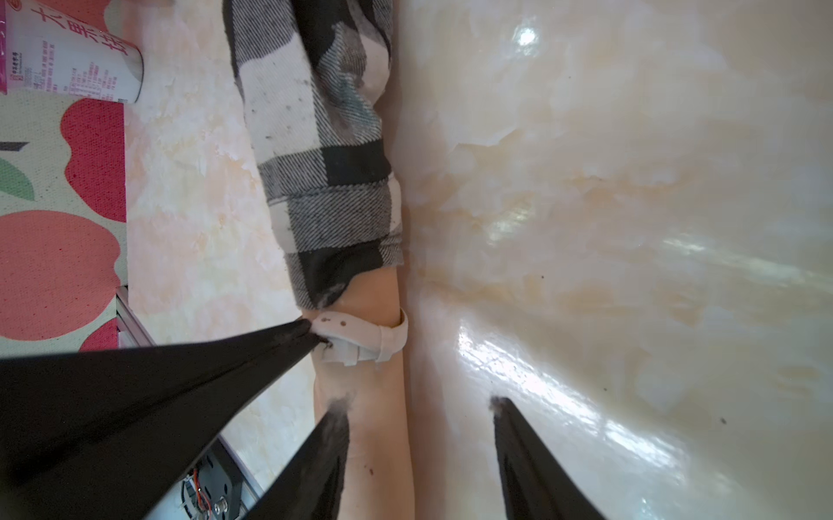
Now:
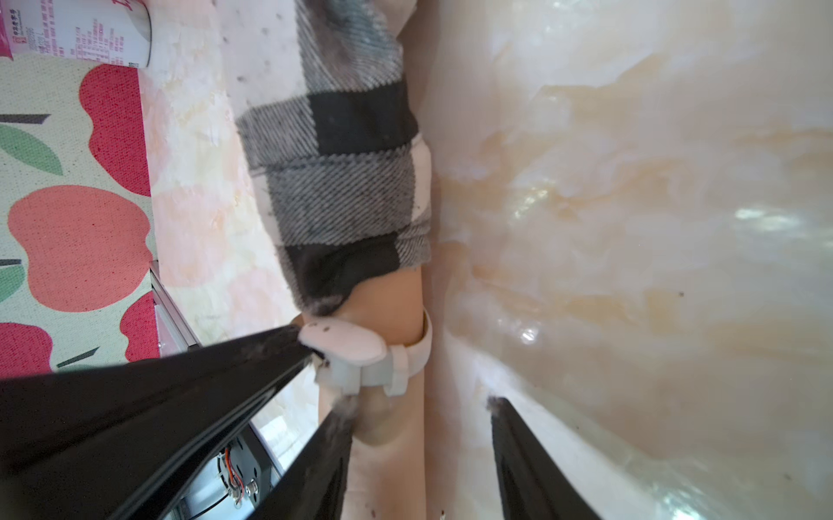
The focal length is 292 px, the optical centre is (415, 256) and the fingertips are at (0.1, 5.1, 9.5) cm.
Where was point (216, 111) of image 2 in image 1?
[206, 146]
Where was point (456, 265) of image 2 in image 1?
[409, 268]
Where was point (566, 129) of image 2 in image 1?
[473, 172]
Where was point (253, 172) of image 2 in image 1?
[274, 200]
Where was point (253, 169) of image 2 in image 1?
[275, 198]
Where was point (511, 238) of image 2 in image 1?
[442, 246]
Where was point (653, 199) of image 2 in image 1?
[523, 217]
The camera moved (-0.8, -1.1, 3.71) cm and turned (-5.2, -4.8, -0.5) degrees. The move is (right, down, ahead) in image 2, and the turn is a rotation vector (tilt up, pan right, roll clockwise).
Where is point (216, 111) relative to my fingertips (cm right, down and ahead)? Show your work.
Match in image 1: (206, 146)
Lens distortion: small
With the camera's turn undone = (206, 146) rotated by (5.2, 4.8, 0.5) degrees = (235, 120)
Disparity in x = 235 - 216 = 19 px
Pixels from centre = 235 - 415 = -180 px
Depth = (focal length * move right - pixels from centre * move ahead) / disparity = (292 * (-0.8) - (-180) * 3.71) / 19 = (-233.6 - (-667.8)) / 19 = 434.2 / 19 = 22.9 cm
Right of the camera ≈ -15.7 cm
Down from the camera ≈ -10.6 cm
Offset = (right, down, depth) - fingertips = (-15.7, -10.6, 22.9) - (0.1, 5.1, 9.5) = (-15.8, -15.7, 13.4) cm
Between the fingers? no
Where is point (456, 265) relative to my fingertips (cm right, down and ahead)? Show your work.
Match in image 1: (409, 268)
Lens distortion: small
With the camera's turn undone = (409, 268) rotated by (5.2, 4.8, 0.5) degrees = (434, 242)
Disparity in y = 242 - 265 = -23 px
Pixels from centre = 242 - 256 = -14 px
Depth = (focal length * move down - pixels from centre * move ahead) / disparity = (292 * (-1.1) - (-14) * 3.71) / (-23) = (-321.2 - (-51.94)) / (-23) = -269.26 / (-23) = 11.7 cm
Right of the camera = (x - centre x) * depth / focal length = (456 - 415) * 11.7 / 292 = 1.6 cm
Down from the camera = (y - centre y) * depth / focal length = (265 - 256) * 11.7 / 292 = 0.4 cm
Offset = (right, down, depth) - fingertips = (1.6, 0.4, 11.7) - (0.1, 5.1, 9.5) = (1.5, -4.7, 2.2) cm
Between the fingers? no
